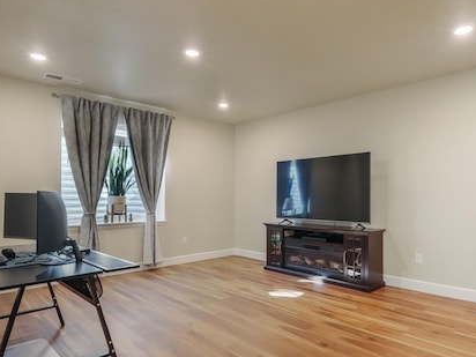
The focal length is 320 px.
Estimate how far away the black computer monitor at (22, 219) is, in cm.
252.3
